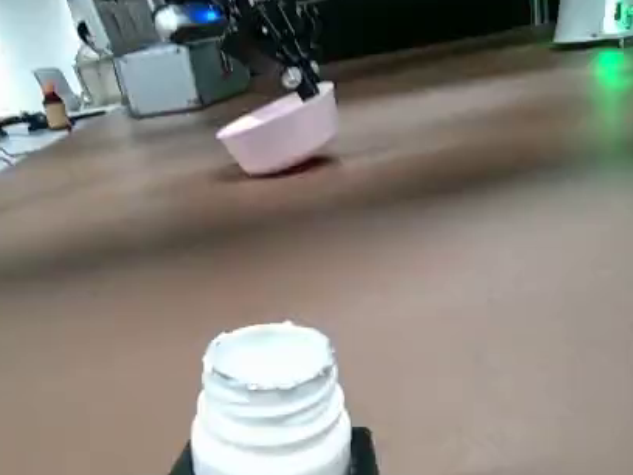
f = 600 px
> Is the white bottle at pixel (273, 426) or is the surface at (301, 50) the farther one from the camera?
surface at (301, 50)
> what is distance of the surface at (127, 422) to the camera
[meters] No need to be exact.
0.23
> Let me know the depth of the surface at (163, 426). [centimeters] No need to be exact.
22
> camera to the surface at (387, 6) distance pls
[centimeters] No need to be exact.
164
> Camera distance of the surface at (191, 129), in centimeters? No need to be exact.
93
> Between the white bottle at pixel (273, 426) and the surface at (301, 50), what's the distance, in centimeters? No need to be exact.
54
